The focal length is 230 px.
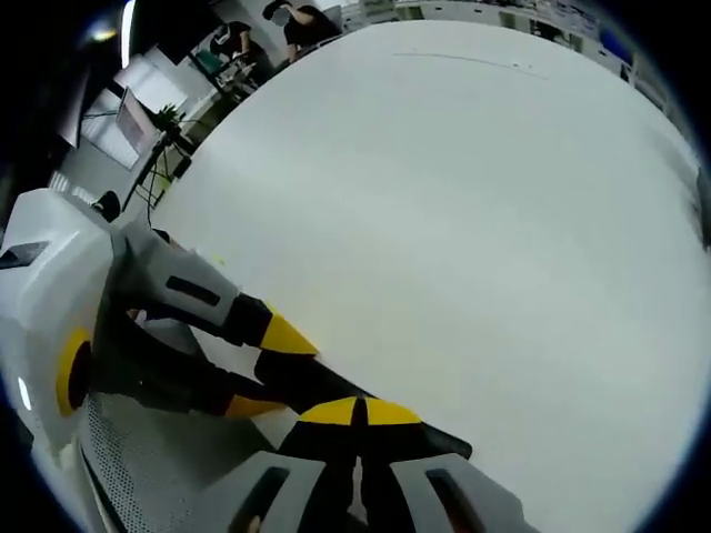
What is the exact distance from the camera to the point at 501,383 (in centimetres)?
11.0

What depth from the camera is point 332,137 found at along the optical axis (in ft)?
0.76

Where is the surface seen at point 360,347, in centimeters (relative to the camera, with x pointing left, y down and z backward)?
(-0.2, 4.1, -14.8)

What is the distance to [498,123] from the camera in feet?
0.54

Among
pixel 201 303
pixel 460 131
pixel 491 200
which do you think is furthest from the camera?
pixel 460 131

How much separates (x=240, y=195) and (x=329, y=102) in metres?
0.19

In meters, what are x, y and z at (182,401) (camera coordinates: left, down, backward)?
(0.096, 0.065, -0.090)

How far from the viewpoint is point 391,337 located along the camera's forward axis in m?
0.14

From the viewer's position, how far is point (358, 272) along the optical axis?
0.17 m

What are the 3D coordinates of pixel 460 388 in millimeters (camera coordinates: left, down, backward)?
(-61, 61, -119)

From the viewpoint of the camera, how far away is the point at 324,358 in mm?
154

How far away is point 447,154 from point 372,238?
10.4 cm

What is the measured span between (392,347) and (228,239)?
0.712ft

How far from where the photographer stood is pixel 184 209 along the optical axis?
33.5cm

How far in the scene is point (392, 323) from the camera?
0.15 metres

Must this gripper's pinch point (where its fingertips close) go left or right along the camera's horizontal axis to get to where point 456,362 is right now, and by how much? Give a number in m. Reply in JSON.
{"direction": "right", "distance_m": 0.047}

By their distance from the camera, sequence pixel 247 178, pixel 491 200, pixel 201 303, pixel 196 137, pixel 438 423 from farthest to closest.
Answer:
pixel 196 137 → pixel 247 178 → pixel 491 200 → pixel 438 423 → pixel 201 303

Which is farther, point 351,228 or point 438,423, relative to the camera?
point 351,228

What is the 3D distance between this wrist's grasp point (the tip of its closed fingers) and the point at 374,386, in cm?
1.3

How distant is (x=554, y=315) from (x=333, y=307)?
152 mm

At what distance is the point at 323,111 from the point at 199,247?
0.844 feet

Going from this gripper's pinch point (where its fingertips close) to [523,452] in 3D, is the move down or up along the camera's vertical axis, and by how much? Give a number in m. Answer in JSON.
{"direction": "down", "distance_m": 0.049}

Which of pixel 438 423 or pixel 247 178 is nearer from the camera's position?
pixel 438 423

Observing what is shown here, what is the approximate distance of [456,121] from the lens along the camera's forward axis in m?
0.18

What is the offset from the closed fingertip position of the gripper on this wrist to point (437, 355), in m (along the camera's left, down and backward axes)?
(-0.037, -0.012, -0.002)

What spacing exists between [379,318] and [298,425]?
9.0 centimetres

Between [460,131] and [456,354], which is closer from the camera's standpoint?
[456,354]
